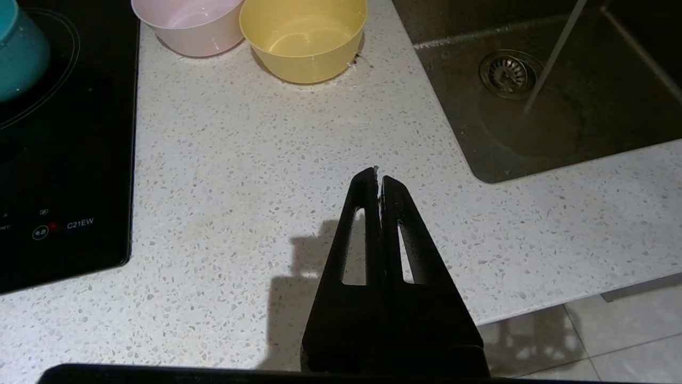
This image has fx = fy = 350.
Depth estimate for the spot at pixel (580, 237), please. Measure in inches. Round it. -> 11
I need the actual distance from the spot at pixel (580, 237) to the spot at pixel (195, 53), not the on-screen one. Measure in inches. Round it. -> 16
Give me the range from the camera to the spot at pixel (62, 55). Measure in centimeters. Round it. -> 38
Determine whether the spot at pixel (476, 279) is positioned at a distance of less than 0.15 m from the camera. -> No.
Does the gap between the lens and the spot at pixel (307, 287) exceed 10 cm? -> Yes.
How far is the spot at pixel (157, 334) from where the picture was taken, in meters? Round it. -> 0.26
